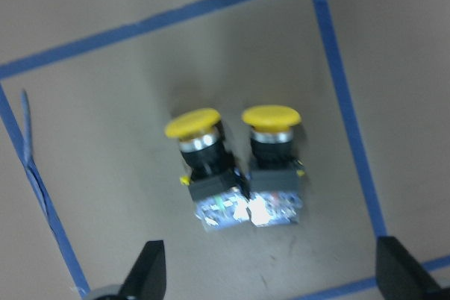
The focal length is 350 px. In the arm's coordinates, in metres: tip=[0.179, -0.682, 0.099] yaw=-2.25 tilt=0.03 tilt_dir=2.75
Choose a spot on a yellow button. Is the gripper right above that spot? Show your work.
Yellow button: pixel (271, 119)
Spot straight below the gripper: (258, 189)
Gap right in the image: about 0.009 m
Gap up in the image: about 0.048 m
Image right, in the arm's axes = (cos(yaw), sin(yaw)) = (cos(-2.25), sin(-2.25)) = (-0.628, -0.778)
Image up, in the arm's axes = (-sin(yaw), cos(yaw)) = (0.778, -0.628)
Move = gap right * image right + gap up * image up = 0.009 * (-0.628, -0.778) + 0.048 * (0.778, -0.628) = (0.032, -0.037) m
New position = tip + move = (0.179, -0.682) + (0.032, -0.037) = (0.211, -0.719) m
Length of the move = sqrt(0.032^2 + (-0.037)^2) = 0.049 m
Lined up (within 0.02 m)? 0.049 >= 0.02, so no
